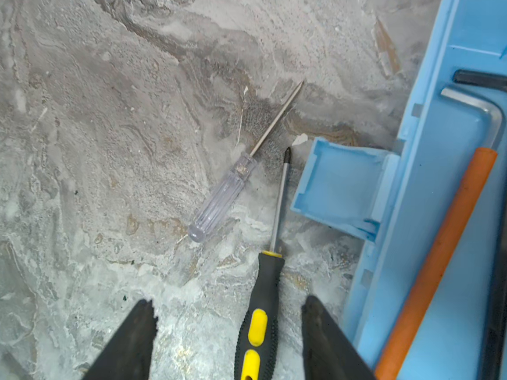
**Putting the orange-sleeved hex key at (437, 262) and the black-yellow screwdriver at (266, 280) in a lunchbox without changing their sideways order in the image, on which side does the orange-sleeved hex key at (437, 262) end up: left or right?**
Right.

**If this photo were flipped top to bottom, would the orange-sleeved hex key at (437, 262) appear to the left or right of the black-and-yellow screwdriver at (256, 339)?**
Right.

